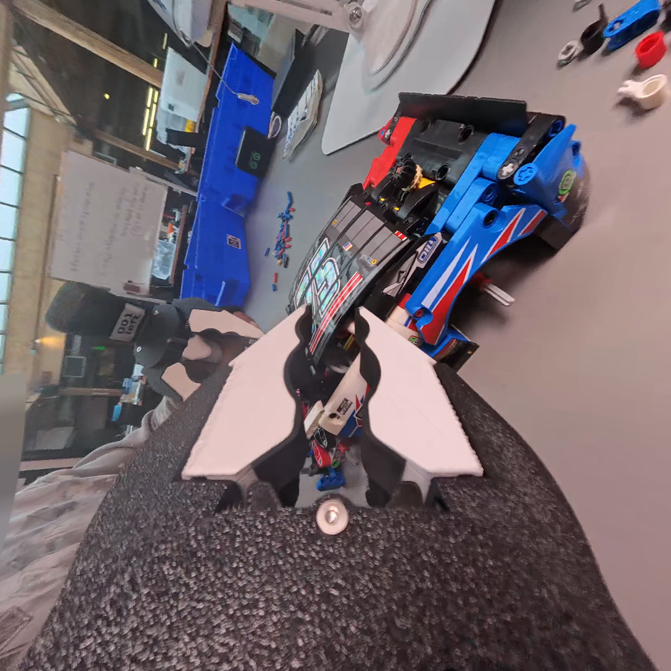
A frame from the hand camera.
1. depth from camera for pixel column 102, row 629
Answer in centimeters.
Roughly 3.9 cm
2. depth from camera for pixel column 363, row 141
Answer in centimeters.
Roughly 28.7 cm
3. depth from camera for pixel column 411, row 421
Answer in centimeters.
Roughly 7.5 cm
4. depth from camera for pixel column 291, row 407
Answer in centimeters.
Roughly 7.9 cm
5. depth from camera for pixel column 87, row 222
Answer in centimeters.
Roughly 202.7 cm
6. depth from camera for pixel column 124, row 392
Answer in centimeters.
Roughly 440.6 cm
